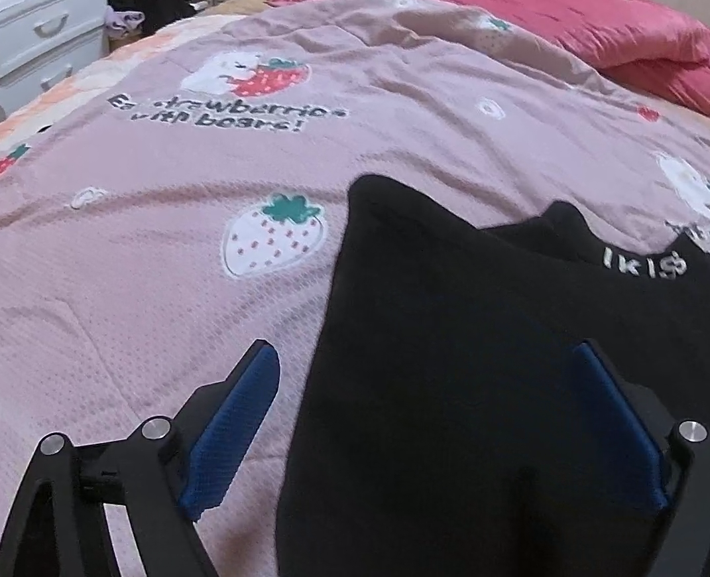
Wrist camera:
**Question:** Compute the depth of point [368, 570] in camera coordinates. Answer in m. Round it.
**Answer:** 0.12 m from the camera.

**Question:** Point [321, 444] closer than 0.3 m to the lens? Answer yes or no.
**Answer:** Yes

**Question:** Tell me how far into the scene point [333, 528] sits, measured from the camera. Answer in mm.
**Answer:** It's about 131 mm away.

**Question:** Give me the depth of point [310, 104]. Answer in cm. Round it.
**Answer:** About 37 cm.

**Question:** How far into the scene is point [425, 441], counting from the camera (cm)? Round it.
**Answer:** Approximately 15 cm.

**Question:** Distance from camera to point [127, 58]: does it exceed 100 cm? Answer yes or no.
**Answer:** No

